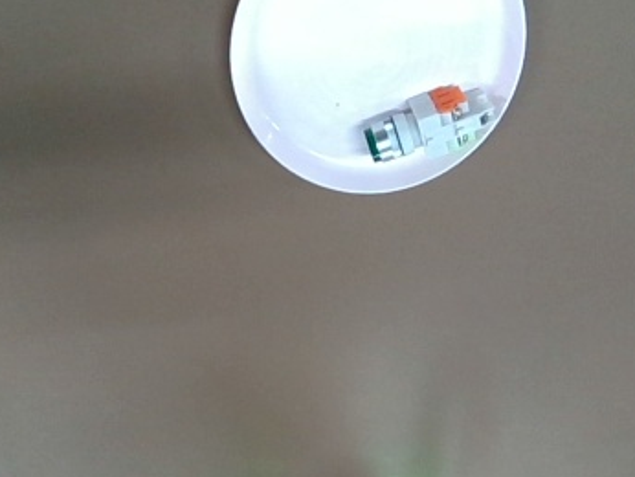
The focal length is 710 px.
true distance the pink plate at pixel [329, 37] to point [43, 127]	19.9 centimetres
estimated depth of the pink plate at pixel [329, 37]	46.4 centimetres
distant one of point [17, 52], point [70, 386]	point [70, 386]
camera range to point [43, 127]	48.3 centimetres
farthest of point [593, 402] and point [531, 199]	point [593, 402]
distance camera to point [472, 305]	58.8 centimetres
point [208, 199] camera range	51.9 centimetres
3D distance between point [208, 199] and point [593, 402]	41.3 centimetres
